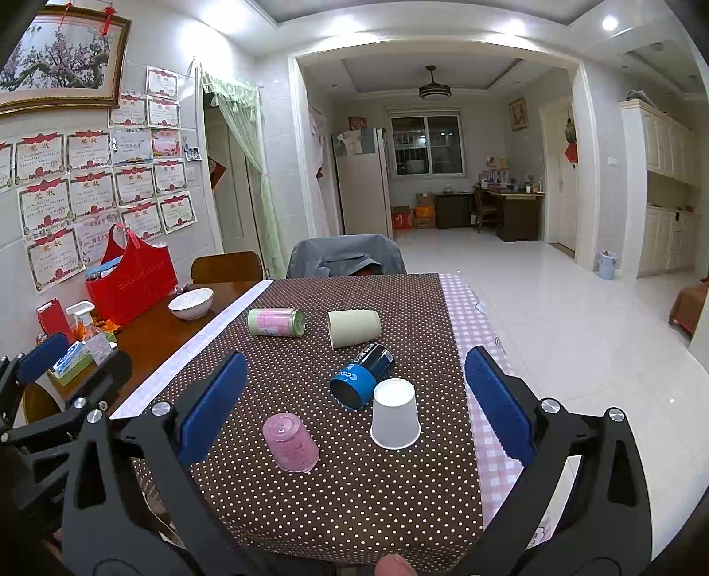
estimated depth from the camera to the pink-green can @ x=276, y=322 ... 23.9 inches.
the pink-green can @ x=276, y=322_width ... 2.6 inches.
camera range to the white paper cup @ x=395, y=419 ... 12.1 inches.
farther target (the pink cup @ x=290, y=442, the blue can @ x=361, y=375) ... The blue can.
